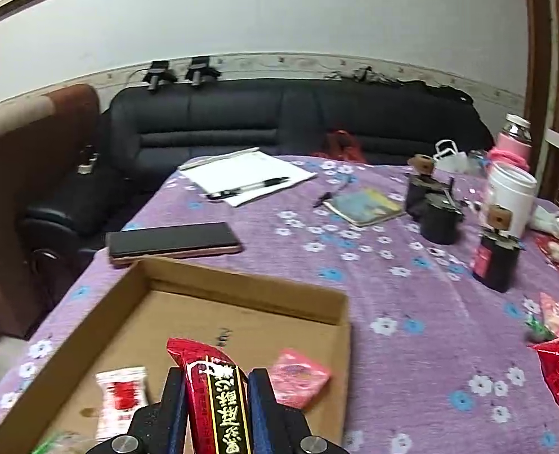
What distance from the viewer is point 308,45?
1.523 m

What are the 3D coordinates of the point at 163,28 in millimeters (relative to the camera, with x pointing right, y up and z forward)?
(-516, 1027, 1467)

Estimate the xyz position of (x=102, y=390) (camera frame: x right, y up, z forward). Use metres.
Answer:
(-0.135, -0.124, 0.219)

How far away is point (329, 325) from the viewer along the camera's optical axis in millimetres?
307

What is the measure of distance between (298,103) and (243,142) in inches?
11.56

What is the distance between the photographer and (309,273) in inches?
14.71

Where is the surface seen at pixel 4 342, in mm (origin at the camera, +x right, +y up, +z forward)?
(-1202, -470, 1102)

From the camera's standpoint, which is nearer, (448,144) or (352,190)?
(352,190)

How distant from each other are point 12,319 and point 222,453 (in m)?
1.470

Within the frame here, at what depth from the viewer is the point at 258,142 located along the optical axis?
4.743 feet

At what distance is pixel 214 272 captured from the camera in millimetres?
311

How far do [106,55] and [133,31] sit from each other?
19.5 cm

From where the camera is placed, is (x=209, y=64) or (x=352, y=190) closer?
(x=352, y=190)

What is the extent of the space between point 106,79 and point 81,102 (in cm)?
22.9

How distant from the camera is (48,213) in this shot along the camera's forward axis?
1051 millimetres

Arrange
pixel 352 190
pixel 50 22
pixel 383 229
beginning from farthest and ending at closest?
pixel 50 22
pixel 352 190
pixel 383 229

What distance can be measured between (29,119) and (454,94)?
1.888 m

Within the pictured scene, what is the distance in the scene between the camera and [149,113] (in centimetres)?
142.2

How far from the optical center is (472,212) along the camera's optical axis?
1.803 feet

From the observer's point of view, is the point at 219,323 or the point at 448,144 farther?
the point at 448,144

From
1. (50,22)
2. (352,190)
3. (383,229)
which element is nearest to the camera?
(383,229)

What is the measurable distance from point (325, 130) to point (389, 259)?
3.659ft

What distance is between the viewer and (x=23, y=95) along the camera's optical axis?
1564 millimetres
